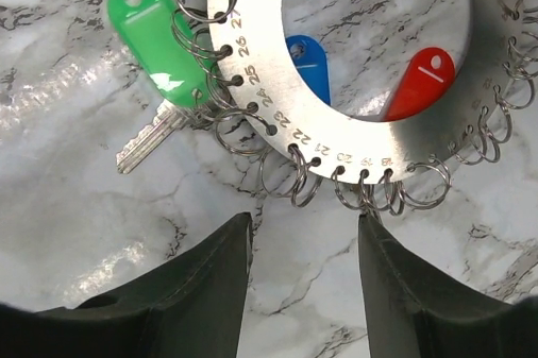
Were the red-headed key at column 431, row 71 swapped with the green key at column 140, row 7, would the red-headed key at column 431, row 71 move toward the left side of the frame? Format: JSON Answer: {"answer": "yes"}
If the two objects switched spots, which would shift right in the camera's view, the green key at column 140, row 7 or the blue key at column 308, row 55? Format: JSON Answer: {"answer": "the green key"}
In which direction, leftward or rightward from the camera, would a sideways sweep of the blue key at column 308, row 55 bring it into contact with the red-headed key at column 431, row 71? Format: JSON Answer: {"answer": "rightward"}
